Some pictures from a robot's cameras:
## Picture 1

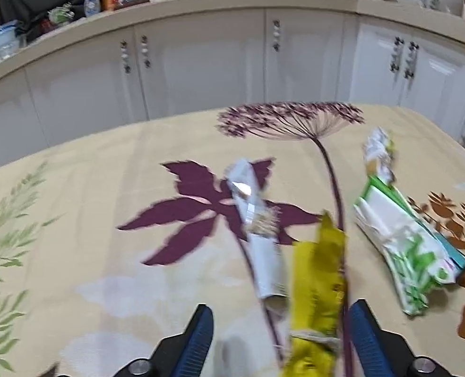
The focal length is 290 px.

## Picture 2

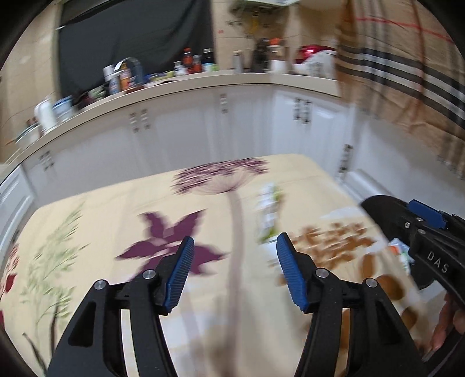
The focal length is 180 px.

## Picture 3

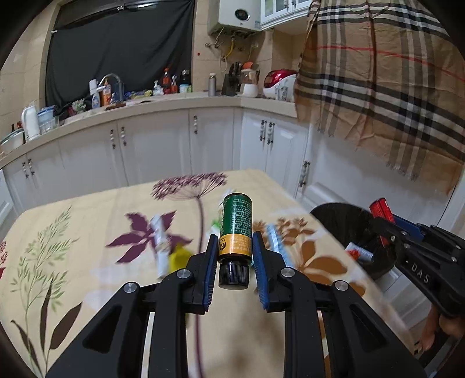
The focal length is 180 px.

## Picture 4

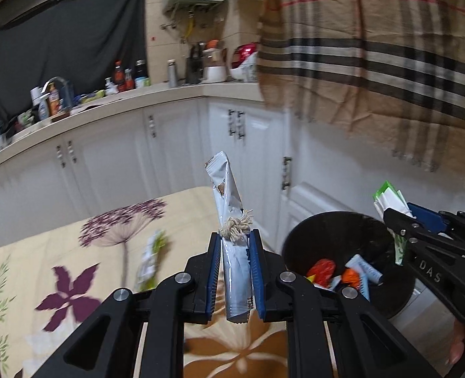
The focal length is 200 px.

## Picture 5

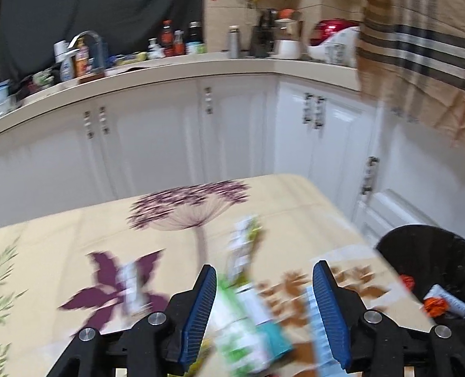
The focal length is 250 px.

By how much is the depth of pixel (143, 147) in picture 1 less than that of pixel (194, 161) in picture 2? 791 mm
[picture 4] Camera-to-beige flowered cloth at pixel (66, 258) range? roughly 229 mm
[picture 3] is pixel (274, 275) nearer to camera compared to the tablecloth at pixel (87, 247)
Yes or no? yes
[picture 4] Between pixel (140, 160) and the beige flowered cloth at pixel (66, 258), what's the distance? roughly 830 mm
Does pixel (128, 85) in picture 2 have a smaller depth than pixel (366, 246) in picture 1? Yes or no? no
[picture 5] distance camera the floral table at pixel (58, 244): roughly 274 mm
